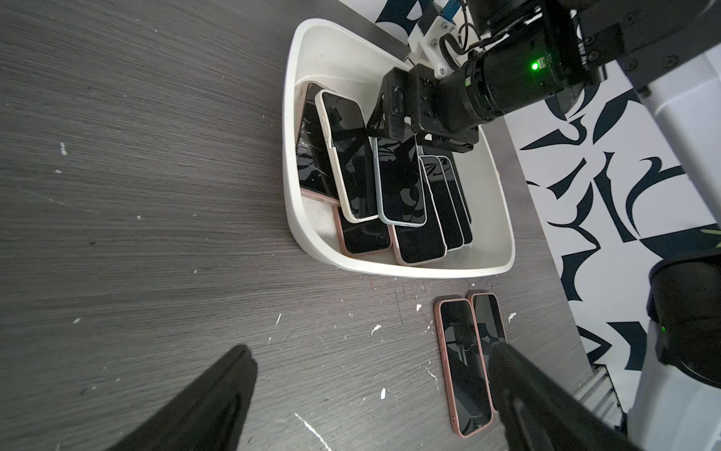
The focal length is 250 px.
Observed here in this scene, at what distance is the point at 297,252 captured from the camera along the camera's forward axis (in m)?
0.266

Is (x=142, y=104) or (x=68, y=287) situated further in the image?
(x=142, y=104)

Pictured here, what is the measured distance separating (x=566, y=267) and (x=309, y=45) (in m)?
0.787

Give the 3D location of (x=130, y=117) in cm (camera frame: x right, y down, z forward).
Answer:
(-20.6, -8.1, 21.9)

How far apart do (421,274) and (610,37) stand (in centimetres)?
20.6

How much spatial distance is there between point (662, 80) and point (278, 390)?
350 mm

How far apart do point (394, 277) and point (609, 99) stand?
72.5 cm

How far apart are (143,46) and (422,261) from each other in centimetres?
36.3

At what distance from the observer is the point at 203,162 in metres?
0.241

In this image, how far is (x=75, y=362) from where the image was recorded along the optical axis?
0.160 meters

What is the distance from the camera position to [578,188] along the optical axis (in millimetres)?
667

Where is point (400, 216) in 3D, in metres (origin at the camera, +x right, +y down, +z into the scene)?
(0.041, -0.002, 0.306)

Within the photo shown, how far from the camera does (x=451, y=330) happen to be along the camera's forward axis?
34.9 cm

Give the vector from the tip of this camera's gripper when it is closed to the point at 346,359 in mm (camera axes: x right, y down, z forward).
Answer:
(-21, 87, 164)

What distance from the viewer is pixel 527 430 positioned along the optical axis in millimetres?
79

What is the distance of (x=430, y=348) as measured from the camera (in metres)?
0.326

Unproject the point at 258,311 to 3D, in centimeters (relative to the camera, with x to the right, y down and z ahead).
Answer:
(-9.8, 7.9, 22.7)

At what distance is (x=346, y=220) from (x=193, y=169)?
0.518ft

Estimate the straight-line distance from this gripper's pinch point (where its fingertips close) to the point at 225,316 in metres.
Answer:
0.170

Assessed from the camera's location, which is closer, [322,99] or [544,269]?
[322,99]

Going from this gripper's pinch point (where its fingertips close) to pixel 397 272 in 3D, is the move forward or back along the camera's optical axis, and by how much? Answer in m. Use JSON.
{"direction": "forward", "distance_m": 0.135}

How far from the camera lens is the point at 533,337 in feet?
1.547

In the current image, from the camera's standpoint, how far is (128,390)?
0.169m

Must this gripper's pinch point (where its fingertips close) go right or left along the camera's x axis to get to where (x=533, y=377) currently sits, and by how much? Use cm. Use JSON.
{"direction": "right", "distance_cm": 5.0}

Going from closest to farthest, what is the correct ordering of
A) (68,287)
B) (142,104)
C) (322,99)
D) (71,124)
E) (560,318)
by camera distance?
(68,287) → (71,124) → (142,104) → (322,99) → (560,318)

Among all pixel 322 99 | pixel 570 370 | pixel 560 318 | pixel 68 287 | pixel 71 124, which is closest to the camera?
pixel 68 287

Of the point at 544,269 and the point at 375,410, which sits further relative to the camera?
the point at 544,269
